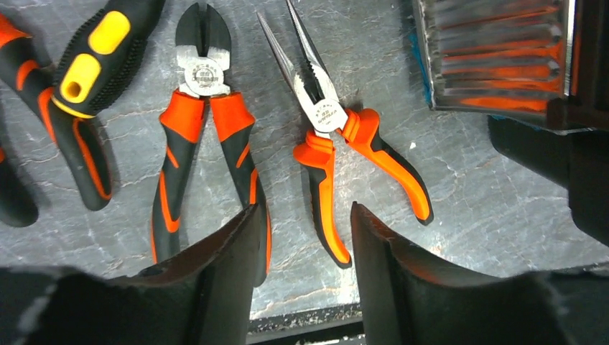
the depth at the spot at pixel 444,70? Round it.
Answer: 15 cm
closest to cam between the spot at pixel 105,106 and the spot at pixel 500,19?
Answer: the spot at pixel 500,19
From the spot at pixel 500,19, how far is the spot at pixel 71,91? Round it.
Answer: 18 cm
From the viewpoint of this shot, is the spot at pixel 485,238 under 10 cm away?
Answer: no
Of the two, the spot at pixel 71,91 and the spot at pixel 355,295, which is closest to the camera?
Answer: the spot at pixel 71,91
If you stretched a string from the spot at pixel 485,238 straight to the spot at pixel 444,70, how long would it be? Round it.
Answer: 15 cm
